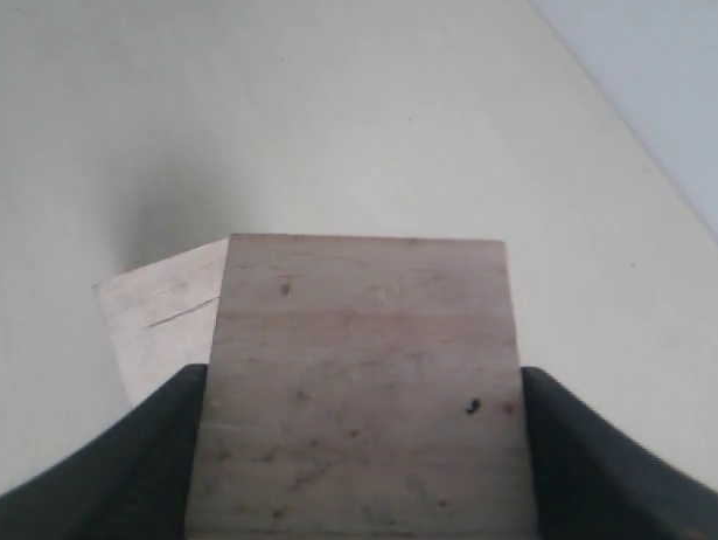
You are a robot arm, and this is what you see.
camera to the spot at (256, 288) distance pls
12.0 cm
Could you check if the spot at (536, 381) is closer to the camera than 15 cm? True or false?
true
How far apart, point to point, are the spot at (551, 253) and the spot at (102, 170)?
33.8 cm
